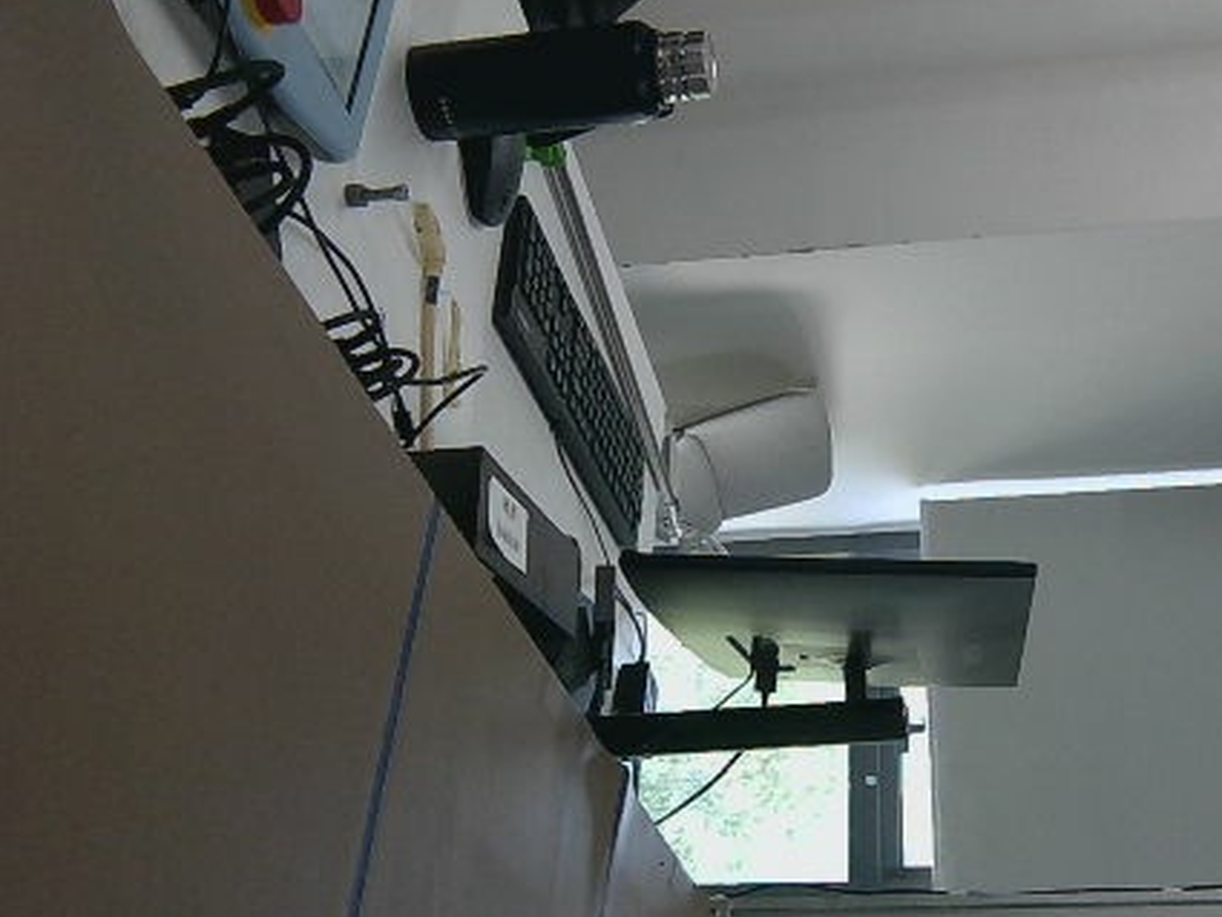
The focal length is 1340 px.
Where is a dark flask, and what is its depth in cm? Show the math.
Position in the image: (579, 76)
Opposite edges: (410, 94), (714, 66)
Size in the image = sqrt((714 - 410)^2 + (94 - 66)^2) = 305 px
Physical size ≈ 22.8 cm
Depth = focal length * physical size / size in the image = 1340 * 22.8 / 305 = 100.2 cm
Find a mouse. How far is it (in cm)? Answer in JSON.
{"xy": [487, 159], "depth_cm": 109.8}
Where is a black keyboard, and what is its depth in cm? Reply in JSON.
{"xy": [539, 320], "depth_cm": 122.3}
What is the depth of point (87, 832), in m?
0.45
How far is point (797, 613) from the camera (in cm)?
110.2
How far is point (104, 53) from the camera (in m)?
0.48
